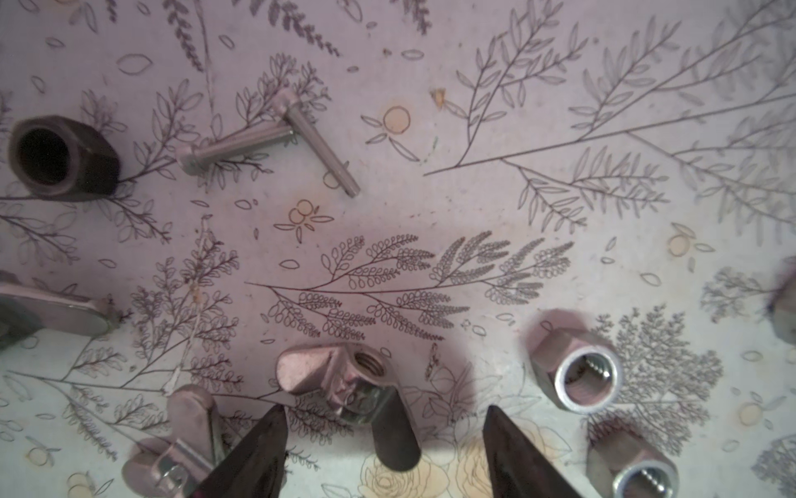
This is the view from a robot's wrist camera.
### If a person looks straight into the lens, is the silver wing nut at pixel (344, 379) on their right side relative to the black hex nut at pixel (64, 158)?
No

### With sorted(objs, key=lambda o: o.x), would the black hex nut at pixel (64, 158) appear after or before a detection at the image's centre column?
Before

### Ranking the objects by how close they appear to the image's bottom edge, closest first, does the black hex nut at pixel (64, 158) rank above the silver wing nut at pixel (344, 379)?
No

